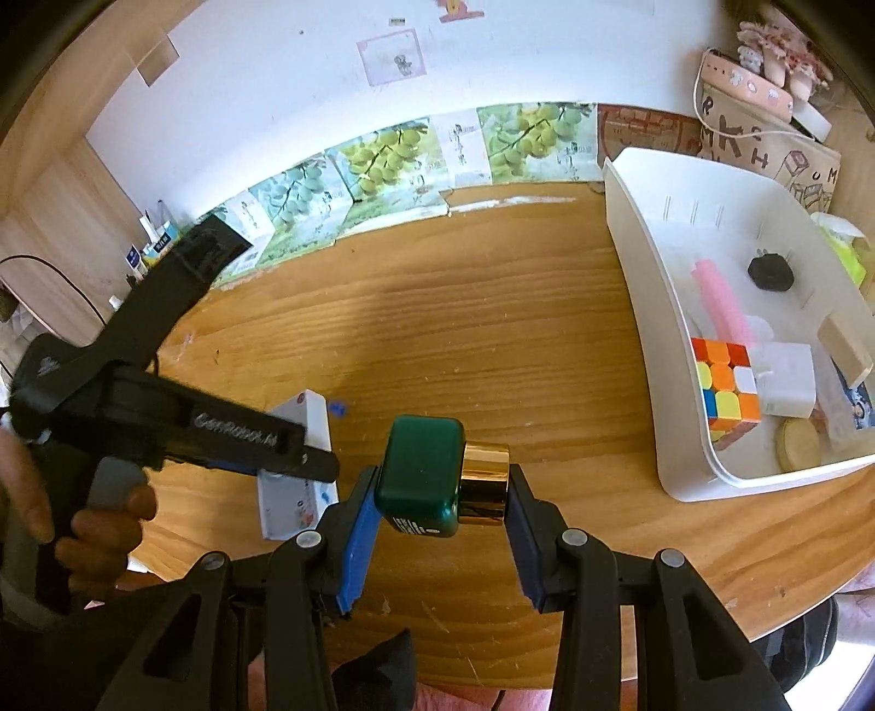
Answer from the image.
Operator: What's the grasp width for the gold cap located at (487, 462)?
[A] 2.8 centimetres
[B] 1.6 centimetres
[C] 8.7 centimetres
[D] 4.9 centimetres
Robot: B
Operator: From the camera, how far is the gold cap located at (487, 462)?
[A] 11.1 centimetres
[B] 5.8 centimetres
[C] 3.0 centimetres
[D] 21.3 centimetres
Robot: A
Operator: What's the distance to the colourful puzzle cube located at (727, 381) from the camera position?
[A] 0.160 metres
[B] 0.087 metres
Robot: A
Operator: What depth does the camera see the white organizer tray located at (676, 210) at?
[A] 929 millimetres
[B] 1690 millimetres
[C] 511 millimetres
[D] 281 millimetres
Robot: D
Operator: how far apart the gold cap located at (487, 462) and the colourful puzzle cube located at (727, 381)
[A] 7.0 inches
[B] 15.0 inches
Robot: A
